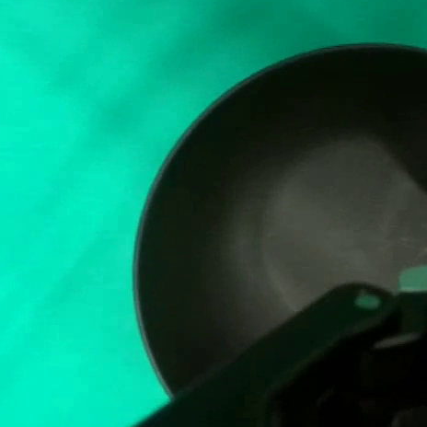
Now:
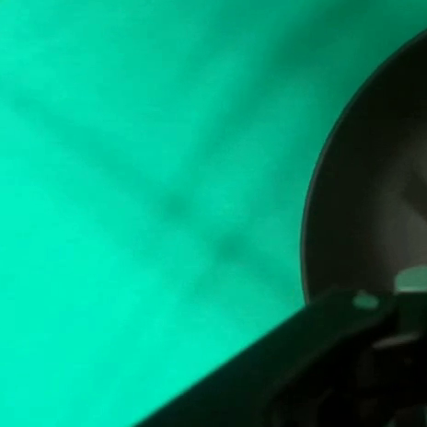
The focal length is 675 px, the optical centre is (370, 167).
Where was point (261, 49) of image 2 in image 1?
[137, 64]
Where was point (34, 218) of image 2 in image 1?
out of view
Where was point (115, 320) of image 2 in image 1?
out of view
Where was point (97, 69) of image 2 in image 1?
out of view
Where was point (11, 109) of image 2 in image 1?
out of view
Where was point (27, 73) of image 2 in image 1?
out of view
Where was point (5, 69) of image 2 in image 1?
out of view
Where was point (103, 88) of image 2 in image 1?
out of view
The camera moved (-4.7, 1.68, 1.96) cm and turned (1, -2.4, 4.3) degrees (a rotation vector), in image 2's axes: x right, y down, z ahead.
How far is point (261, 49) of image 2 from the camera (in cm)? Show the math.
Match in image 1: (137, 64)
Lens distortion: small
Without the rotation = (137, 64) rotated by (-1, 2.4, -4.3) degrees = (162, 94)
Parallax in x = 162 - 261 = -99 px
Pixels from centre = 162 - 370 = -208 px
Depth = (focal length * move right - pixels from centre * move ahead) / parallax = (675 * (-4.7) - (-208) * 1.96) / (-99) = (-3172.5 - (-407.68)) / (-99) = -2764.82 / (-99) = 27.9 cm
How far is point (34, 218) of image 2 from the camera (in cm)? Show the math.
Match in image 1: out of view, so can't triangulate
Depth by eye ≈ 29.7 cm
